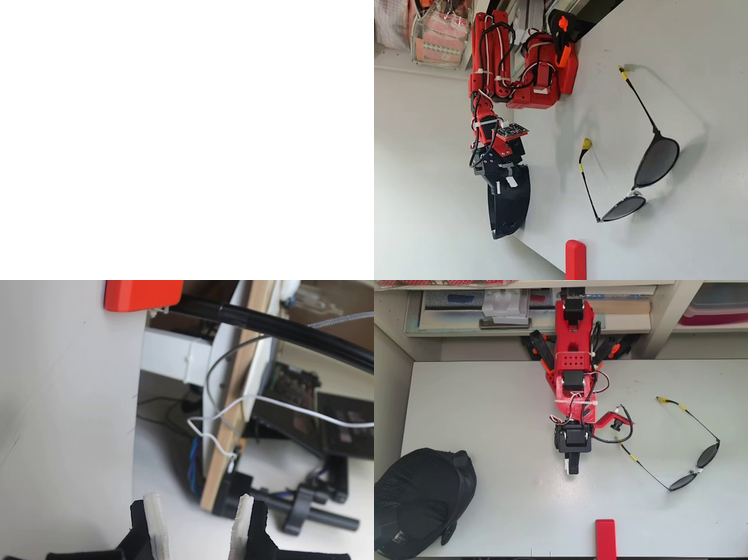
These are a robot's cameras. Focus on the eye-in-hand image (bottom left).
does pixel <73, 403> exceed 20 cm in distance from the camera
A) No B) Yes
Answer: B
